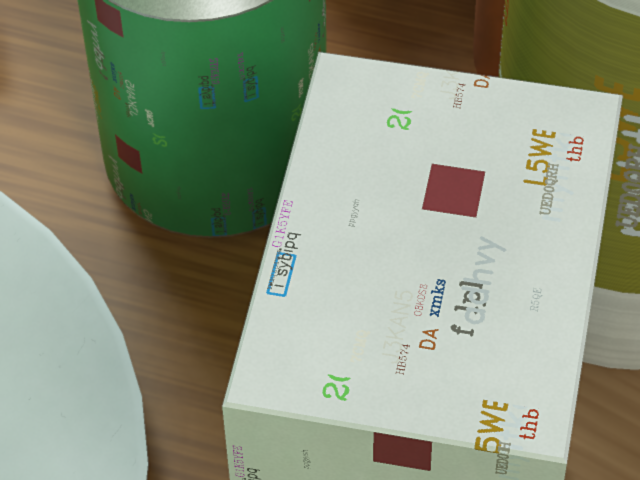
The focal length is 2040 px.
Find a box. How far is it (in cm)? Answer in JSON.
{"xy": [424, 280], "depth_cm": 43.8}
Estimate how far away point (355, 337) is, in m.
0.429
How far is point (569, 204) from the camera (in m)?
0.449
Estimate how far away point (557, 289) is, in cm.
43.6
